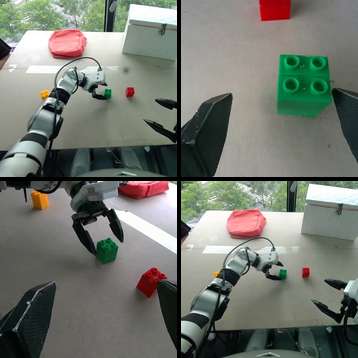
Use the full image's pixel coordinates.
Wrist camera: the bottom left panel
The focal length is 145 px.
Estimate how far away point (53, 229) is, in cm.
34.9
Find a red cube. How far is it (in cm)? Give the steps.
Position in the image: (151, 281)
Opposite edges: (141, 291), (159, 271)
Apparent size = sqrt((159 - 141)^2 + (291 - 271)^2) = 27 px
Physical size ≈ 4.6 cm
Depth = focal length * physical size / apparent size = 145 * 4.6 / 27 = 24.7 cm
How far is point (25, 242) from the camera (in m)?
0.313
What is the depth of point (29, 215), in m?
0.380
